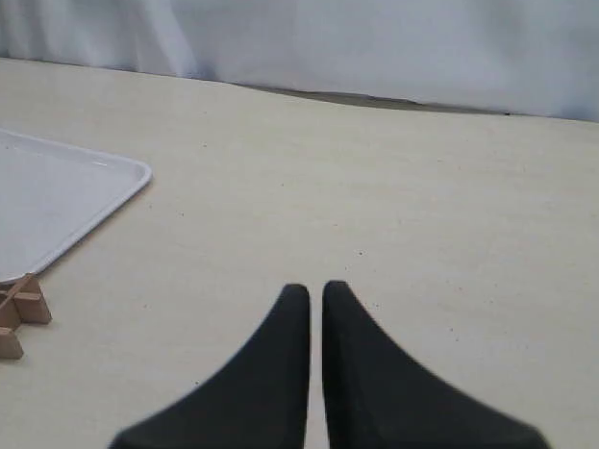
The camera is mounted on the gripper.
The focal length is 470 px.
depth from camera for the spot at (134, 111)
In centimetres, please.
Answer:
63.3
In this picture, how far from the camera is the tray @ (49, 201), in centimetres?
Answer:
46.3
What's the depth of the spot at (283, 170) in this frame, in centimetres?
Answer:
52.6
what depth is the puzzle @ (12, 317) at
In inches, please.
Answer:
13.3
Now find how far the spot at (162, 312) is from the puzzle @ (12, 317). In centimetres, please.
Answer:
10.1
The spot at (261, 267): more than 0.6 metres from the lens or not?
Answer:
no
